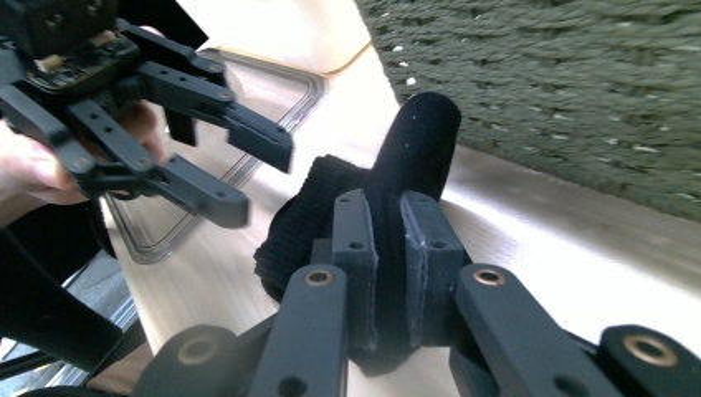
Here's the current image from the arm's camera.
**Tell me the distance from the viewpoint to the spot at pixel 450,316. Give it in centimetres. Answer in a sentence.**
The spot at pixel 450,316 sits 7.6 centimetres from the camera.

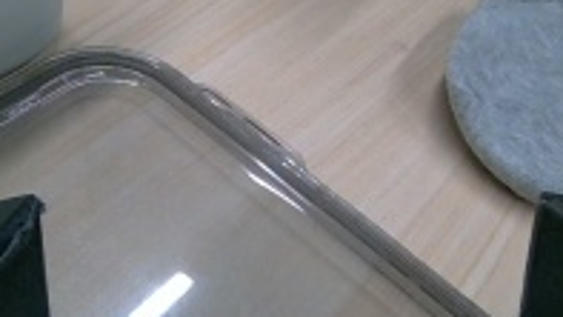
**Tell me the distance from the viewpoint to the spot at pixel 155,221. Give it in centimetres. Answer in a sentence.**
The spot at pixel 155,221 sits 16.1 centimetres from the camera.

